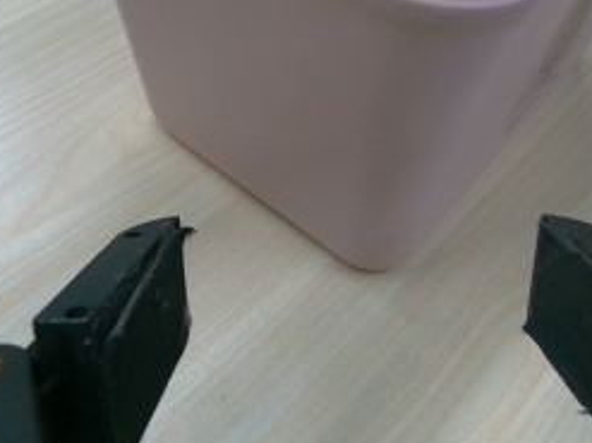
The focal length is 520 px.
Give the depth of the spot at pixel 46,87 relative to the camera. No need to be exact. Write numbers in words.

Twenty-seven centimetres

In terms of distance to the camera, which is greater: the spot at pixel 257,398 or the spot at pixel 372,87?

The spot at pixel 257,398

What's the z-distance of the spot at pixel 118,293 from the camera? No need to be exact. Write numbers in words.

Eight centimetres

what is distance of the spot at pixel 53,209 to the camera
No need to be exact. Write numbers in words.

Twenty-three centimetres

Looking at this photo, is the spot at pixel 224,171 or the spot at pixel 324,386 farther from where the picture was taken?

The spot at pixel 224,171

How far apart, point to point, are the spot at pixel 257,398 and the spot at pixel 53,209? No need to be exact. Write numbers in words.

Twelve centimetres

The spot at pixel 324,386 to the spot at pixel 118,293, how far? No need to be exact. Write numbers in words.

Thirteen centimetres

